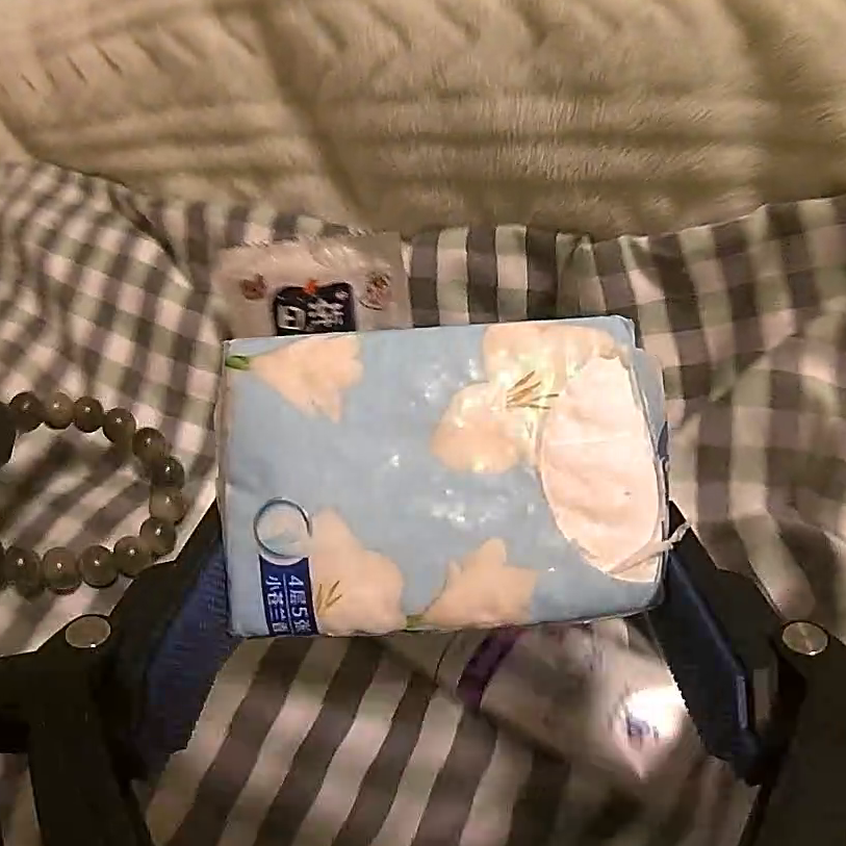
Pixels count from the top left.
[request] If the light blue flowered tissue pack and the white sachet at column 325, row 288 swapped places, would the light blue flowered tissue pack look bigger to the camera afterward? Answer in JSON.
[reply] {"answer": "no"}
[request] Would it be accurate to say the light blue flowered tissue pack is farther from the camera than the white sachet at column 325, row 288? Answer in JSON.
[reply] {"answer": "no"}
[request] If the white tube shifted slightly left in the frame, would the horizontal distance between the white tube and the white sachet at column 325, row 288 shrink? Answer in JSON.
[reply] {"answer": "yes"}
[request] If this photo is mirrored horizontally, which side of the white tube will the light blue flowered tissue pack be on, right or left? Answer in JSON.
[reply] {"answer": "right"}
